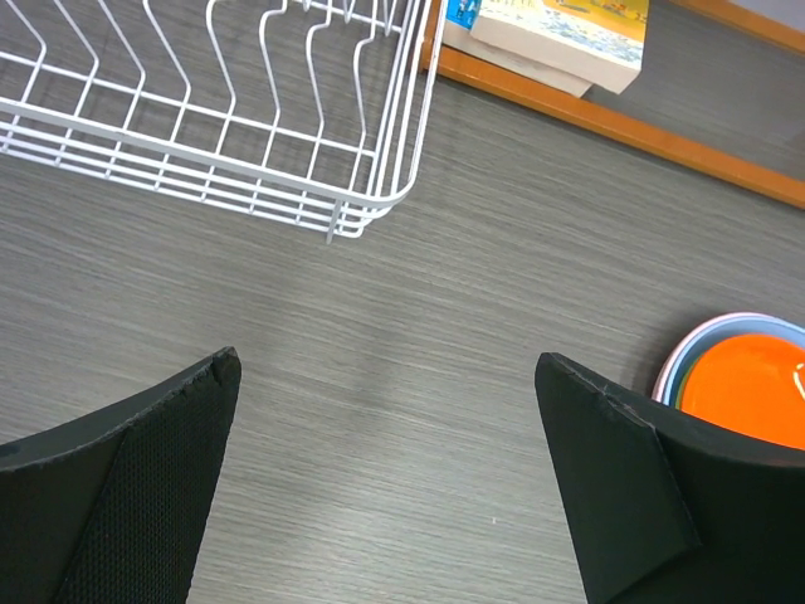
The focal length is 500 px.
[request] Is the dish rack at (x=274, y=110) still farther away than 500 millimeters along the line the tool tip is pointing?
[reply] no
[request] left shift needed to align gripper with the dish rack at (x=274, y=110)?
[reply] yes
